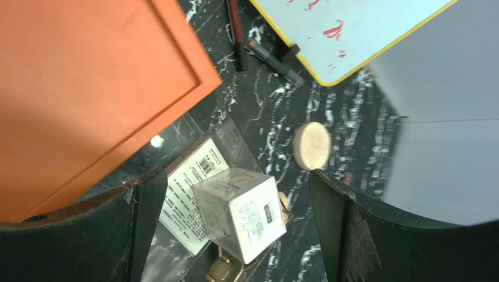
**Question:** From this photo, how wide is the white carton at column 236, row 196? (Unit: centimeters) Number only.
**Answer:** 6.9

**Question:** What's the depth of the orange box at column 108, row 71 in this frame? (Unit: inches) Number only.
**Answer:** 5.1

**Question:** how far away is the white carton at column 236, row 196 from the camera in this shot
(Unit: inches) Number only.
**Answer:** 7.4

